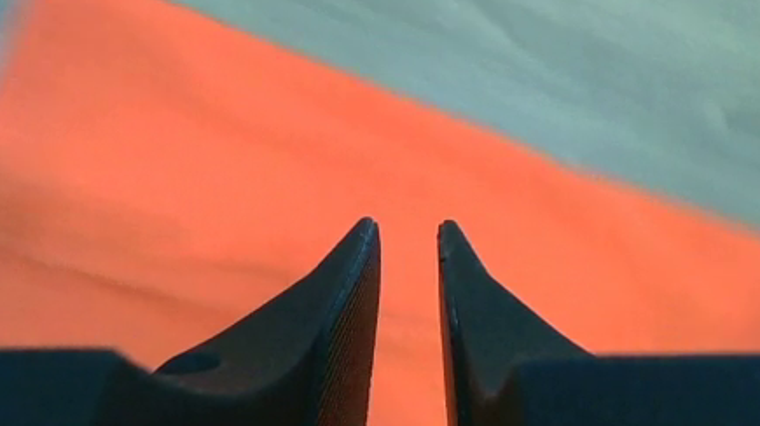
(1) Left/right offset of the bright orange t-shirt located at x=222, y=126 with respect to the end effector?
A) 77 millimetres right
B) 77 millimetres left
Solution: B
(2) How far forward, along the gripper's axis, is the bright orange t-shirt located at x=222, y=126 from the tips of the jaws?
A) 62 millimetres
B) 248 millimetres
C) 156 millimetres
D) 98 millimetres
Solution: D
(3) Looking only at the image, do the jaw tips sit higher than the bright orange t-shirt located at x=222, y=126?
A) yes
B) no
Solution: B
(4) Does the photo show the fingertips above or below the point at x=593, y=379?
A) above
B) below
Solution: A
